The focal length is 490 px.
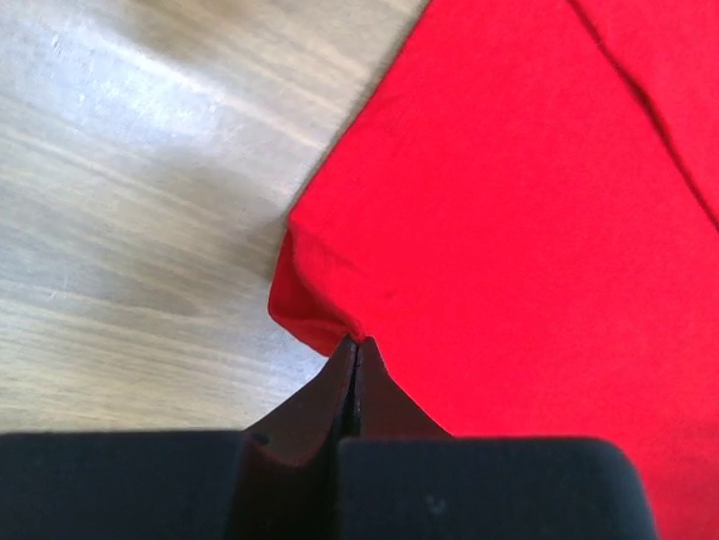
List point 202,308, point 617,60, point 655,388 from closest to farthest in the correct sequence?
point 202,308 < point 617,60 < point 655,388

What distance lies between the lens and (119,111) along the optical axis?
179mm

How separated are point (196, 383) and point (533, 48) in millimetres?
215

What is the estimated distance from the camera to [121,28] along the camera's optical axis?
175 mm

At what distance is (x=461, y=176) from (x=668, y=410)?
0.23m

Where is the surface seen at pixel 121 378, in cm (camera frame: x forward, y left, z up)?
(19.6, 9.4, -4.3)

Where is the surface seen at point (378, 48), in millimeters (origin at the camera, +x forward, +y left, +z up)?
(207, -8, 92)

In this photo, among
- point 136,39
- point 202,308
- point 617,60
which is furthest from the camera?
point 617,60

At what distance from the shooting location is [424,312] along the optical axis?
0.773 feet

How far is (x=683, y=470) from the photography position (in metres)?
0.34

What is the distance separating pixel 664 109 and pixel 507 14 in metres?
0.11

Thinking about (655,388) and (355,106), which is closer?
(355,106)

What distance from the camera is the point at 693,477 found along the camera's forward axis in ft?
1.13

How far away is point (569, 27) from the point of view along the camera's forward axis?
235 mm

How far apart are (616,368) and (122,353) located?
0.889 feet

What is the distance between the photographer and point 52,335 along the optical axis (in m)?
0.18

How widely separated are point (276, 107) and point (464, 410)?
0.576 ft

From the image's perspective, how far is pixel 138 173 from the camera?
0.18 m

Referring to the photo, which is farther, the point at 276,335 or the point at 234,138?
the point at 276,335

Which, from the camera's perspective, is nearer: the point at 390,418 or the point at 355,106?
the point at 390,418

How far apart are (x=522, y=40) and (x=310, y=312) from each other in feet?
0.52

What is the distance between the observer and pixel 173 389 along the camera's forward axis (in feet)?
0.67

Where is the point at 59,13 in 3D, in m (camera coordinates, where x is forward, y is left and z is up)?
(0.168, 0.099, 0.085)
